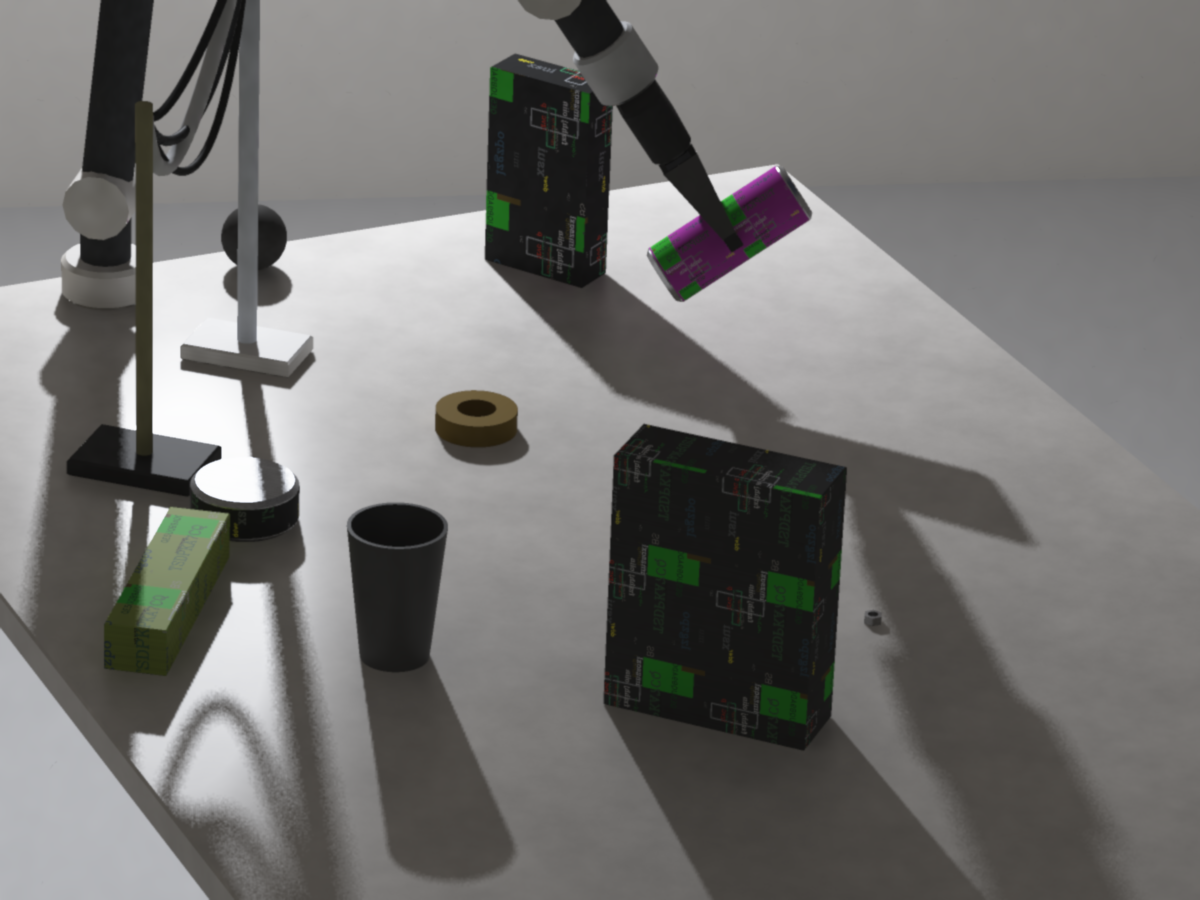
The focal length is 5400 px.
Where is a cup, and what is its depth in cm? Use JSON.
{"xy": [396, 582], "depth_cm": 396.3}
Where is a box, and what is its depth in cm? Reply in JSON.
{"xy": [547, 172], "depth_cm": 460.1}
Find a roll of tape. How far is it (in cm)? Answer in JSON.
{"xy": [476, 418], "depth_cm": 435.1}
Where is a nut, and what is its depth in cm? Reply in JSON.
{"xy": [872, 617], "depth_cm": 409.7}
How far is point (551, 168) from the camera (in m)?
4.598
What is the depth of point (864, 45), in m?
7.103
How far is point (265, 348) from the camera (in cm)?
446.3
